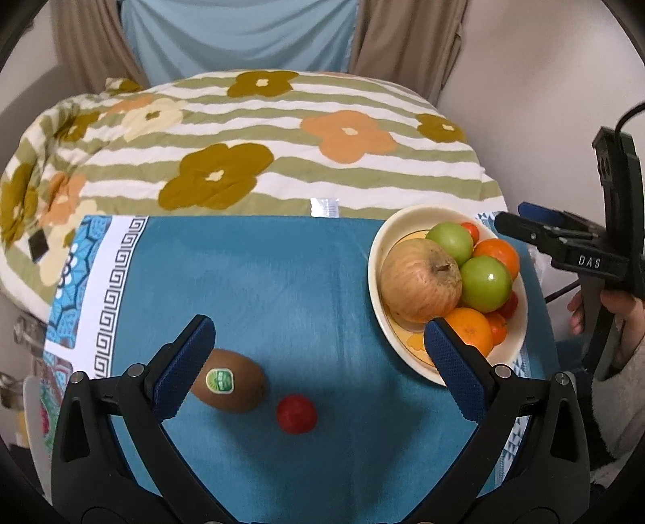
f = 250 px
1. What's the distance to the surface at (396, 394) from the camera position?
0.182 metres
2. The surface at (438, 276) is how far from the camera?
0.170 metres
3. Next, the distance between the surface at (369, 205) and the surface at (425, 356).
0.408 metres
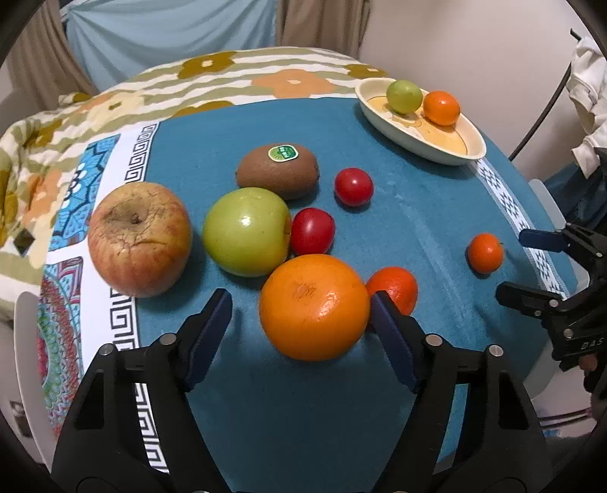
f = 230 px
4. What's the distance to the surface at (210, 325) from the camera position?
0.084 metres
5. The surface at (199, 169) is how far from the camera?
0.199 metres
6. Next, the distance between the surface at (199, 169) and the surface at (117, 301).
0.137 metres
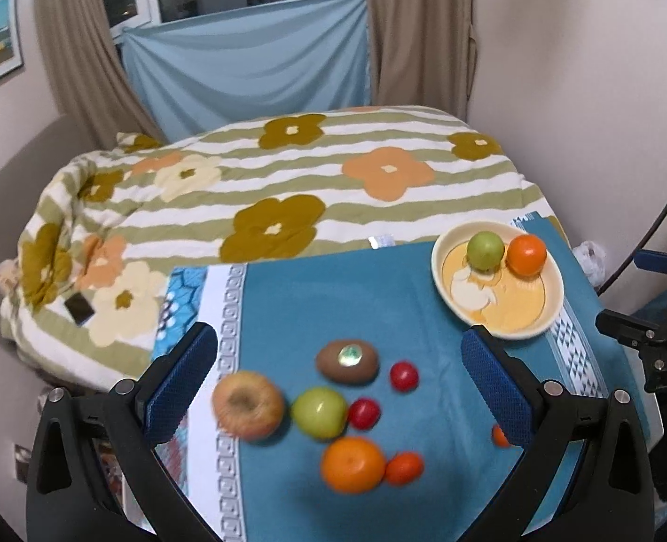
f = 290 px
7. What's the distance to the surface at (187, 467) from the camera position?
0.235 metres
8. The surface at (292, 348) is how far from the camera?
0.331 metres
9. Next, the distance between the surface at (222, 322) and the surface at (182, 371).
0.290 metres
